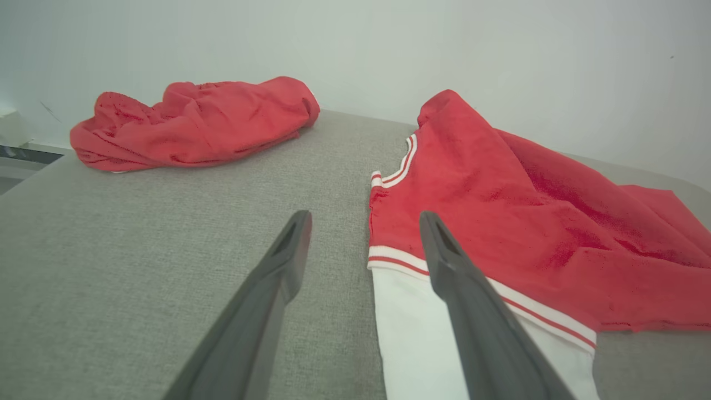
Prompt: Check whether the camera can see a wall. (Y/N)
Response: Y

Prompt: What's the distance to point (x=544, y=17) from the camera position? Round it. Write numbers in words.
Response: Fifty centimetres

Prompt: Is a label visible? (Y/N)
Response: N

Prompt: Ranking point (x=278, y=301) and point (x=136, y=272) by distance from the camera, which comes out farther?
Response: Point (x=136, y=272)

